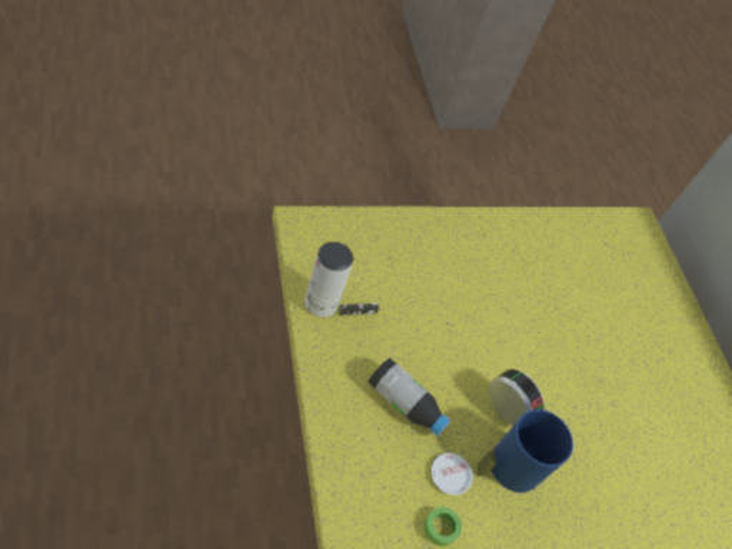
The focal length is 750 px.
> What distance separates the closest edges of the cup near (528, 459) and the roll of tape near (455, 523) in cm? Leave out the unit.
9.2
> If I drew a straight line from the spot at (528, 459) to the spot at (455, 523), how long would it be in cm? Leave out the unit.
13.2
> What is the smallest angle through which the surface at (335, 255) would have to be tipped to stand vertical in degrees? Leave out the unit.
90
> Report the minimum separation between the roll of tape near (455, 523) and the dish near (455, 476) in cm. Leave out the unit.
2.4
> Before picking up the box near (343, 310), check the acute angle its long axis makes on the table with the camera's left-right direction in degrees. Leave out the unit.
11
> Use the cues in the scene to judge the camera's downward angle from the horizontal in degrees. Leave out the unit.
53
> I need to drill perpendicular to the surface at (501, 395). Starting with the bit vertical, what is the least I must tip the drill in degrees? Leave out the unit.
90
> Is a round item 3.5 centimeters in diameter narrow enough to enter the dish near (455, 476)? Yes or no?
yes
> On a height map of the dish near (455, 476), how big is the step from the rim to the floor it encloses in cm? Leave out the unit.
0.7
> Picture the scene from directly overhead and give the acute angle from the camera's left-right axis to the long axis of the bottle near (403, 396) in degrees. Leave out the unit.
42
